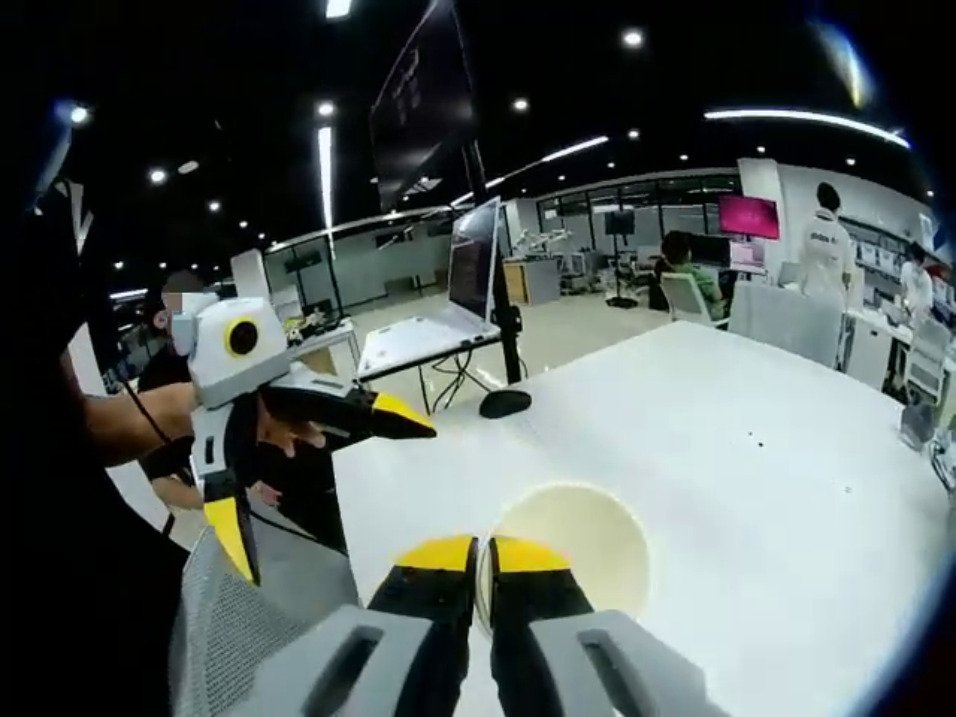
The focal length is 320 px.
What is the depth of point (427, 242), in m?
5.445
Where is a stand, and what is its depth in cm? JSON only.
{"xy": [513, 347], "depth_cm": 75.3}
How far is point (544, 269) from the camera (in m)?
4.820
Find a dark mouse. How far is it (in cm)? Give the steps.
Position in the image: (508, 404)
Endpoints: (478, 409), (530, 395)
Apparent span = sqrt((530 - 478)^2 + (409 - 395)^2) = 54 px
Physical span ≈ 10.6 cm
Distance from the camera = focal length * physical span / apparent span = 320 * 10.6 / 54 = 62.8 cm
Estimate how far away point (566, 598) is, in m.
0.065
